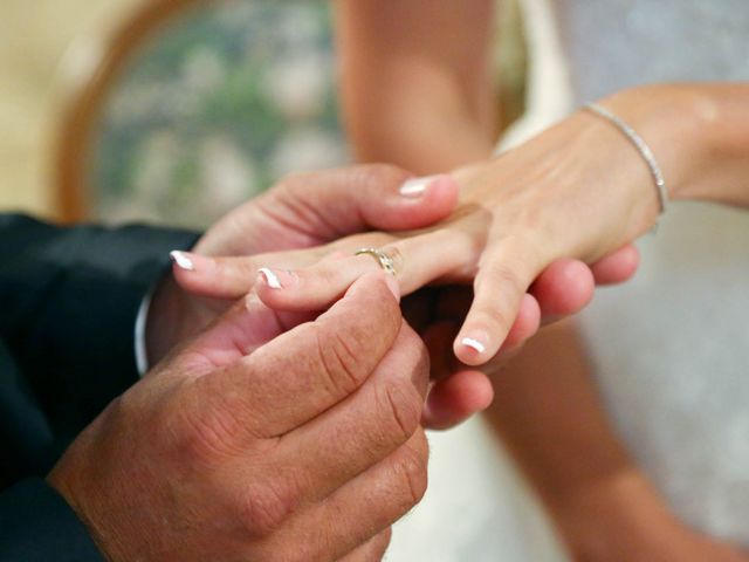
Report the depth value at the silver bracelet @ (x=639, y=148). Approx. 0.588 meters.
